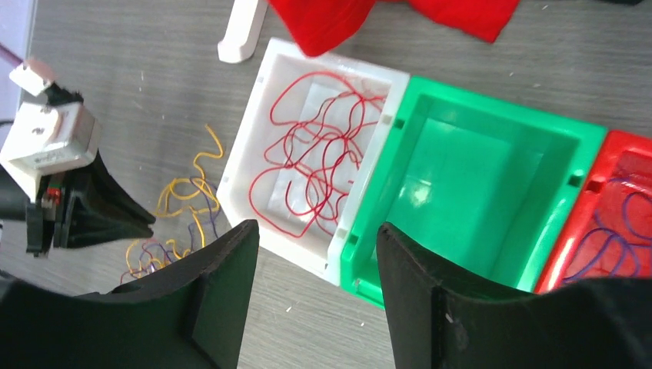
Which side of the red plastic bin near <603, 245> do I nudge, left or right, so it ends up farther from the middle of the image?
left
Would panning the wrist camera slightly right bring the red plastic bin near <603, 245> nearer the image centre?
yes
